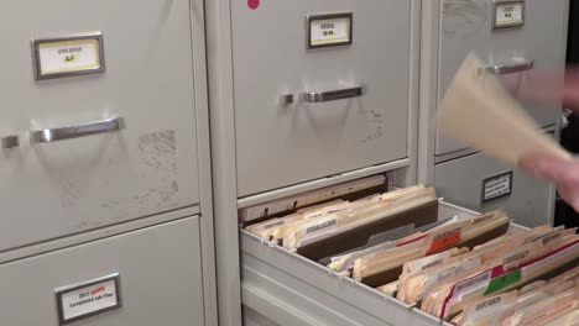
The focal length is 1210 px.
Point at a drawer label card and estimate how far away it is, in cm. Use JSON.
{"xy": [68, 56], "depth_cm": 135.4}
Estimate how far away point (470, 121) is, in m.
1.320
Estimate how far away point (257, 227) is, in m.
1.538
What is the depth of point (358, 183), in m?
1.686
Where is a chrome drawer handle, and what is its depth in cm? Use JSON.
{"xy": [77, 131], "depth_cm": 136.3}
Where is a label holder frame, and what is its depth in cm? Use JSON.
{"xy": [67, 40], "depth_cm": 134.6}
